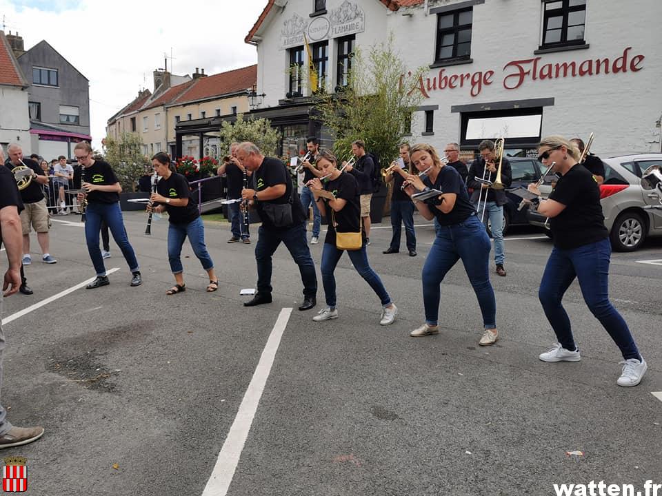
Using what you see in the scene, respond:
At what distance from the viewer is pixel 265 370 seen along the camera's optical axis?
433 cm

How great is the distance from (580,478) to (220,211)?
56.7 feet

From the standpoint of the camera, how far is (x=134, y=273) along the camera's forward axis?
300 inches

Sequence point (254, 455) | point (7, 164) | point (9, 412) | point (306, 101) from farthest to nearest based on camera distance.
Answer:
point (306, 101), point (7, 164), point (9, 412), point (254, 455)

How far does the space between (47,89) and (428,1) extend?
124ft

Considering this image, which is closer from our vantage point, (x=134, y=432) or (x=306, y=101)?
(x=134, y=432)

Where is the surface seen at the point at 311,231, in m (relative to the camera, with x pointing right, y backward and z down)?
(-0.49, -13.23, -0.40)

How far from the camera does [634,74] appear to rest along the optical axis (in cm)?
1611

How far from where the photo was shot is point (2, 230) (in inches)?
138

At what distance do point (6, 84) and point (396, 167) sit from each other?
36354 millimetres

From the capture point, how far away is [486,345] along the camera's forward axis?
16.0ft

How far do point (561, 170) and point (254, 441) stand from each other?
2983mm

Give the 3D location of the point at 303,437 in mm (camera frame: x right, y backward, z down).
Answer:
(-166, -3240, 1154)

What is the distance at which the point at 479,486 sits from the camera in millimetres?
2727

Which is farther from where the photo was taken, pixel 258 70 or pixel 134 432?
pixel 258 70

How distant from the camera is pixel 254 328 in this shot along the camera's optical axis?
549 centimetres

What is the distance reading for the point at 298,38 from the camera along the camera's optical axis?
82.6ft

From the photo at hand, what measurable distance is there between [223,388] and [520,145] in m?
16.7

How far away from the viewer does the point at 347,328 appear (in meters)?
5.50

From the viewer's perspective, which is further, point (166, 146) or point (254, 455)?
point (166, 146)

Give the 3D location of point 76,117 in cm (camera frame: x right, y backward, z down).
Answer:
(-2275, -4759, -1170)

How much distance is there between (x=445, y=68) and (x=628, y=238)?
12.2 meters

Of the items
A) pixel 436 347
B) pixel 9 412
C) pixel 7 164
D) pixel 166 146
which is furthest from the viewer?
pixel 166 146
